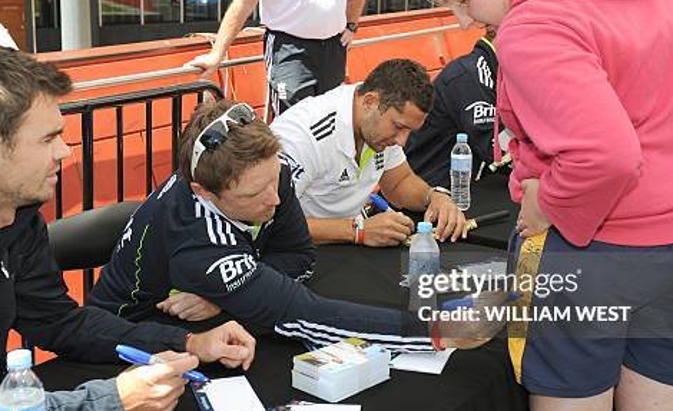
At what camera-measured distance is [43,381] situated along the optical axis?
5.47 feet

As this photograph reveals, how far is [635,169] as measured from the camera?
4.59 ft

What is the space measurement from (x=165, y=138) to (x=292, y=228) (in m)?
2.92

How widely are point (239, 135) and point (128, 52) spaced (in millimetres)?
3506

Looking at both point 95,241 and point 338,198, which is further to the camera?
point 338,198

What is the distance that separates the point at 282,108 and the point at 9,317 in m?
3.12

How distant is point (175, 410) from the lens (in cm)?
153

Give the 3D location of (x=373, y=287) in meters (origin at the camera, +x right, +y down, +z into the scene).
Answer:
(0.09, 0.20, 2.20)

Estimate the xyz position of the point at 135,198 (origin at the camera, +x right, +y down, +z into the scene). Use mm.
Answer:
(-1056, -38, 4699)

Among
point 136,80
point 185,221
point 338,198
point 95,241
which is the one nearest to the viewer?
point 185,221

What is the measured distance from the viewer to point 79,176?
441 centimetres

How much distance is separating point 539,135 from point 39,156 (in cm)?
87

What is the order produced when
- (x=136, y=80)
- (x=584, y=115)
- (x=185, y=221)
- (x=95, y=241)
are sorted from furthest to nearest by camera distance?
(x=136, y=80) > (x=95, y=241) > (x=185, y=221) > (x=584, y=115)

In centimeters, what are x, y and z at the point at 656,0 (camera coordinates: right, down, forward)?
(53, -34, 149)

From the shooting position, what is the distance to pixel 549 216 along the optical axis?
1.55 m

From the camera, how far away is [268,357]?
179cm

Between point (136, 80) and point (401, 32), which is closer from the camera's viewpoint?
point (136, 80)

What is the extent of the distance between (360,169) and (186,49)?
3.11m

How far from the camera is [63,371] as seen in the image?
1.72 metres

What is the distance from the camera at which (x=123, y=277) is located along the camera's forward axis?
2.10m

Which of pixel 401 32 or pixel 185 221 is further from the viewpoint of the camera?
pixel 401 32

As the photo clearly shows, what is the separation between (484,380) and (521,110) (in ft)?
1.75

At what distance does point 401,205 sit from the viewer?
3027mm
